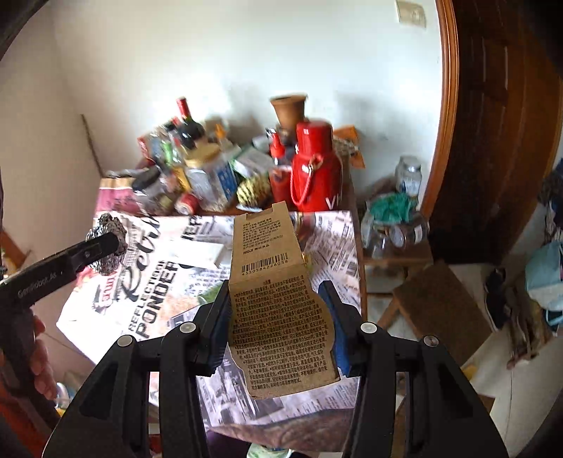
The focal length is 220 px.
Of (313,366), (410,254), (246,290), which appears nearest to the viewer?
(313,366)

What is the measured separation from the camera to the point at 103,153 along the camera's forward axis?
0.831 m

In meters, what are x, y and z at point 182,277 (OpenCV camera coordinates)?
(-0.192, 0.092, 0.414)

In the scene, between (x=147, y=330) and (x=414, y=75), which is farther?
(x=414, y=75)

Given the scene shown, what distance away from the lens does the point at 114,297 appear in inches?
15.79

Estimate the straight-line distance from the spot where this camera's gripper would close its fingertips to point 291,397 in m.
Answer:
0.211

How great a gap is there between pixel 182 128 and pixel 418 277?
848 mm

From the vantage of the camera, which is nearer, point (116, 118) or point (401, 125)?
point (401, 125)

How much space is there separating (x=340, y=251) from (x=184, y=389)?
1.240 feet

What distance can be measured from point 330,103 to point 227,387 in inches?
29.59

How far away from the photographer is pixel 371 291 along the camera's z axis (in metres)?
1.019

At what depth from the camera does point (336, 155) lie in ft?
1.243

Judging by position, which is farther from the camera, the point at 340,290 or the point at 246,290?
the point at 340,290

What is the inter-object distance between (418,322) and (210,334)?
64.4 centimetres

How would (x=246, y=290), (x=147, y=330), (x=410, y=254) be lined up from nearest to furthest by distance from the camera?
(x=246, y=290)
(x=147, y=330)
(x=410, y=254)

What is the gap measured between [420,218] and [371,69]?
0.510 m

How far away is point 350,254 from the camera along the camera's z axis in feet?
1.256

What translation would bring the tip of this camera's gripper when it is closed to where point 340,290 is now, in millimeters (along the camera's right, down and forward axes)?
(107, 58, 208)

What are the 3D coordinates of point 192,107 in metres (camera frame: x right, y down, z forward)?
(-0.300, -0.454, 0.653)

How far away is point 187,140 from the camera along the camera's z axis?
1.773 feet

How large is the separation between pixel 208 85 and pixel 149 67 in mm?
274

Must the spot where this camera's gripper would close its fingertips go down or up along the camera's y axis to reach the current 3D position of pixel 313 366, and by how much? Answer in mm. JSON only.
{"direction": "down", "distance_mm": 20}

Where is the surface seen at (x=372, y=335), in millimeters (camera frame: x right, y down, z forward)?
(36, 38, 69)

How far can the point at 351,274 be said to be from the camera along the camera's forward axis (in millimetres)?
353

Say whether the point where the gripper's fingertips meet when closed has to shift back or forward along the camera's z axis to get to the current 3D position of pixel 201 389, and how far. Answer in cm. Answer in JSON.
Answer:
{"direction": "forward", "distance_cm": 12.2}

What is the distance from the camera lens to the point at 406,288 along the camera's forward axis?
1.878ft

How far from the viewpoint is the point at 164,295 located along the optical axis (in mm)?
388
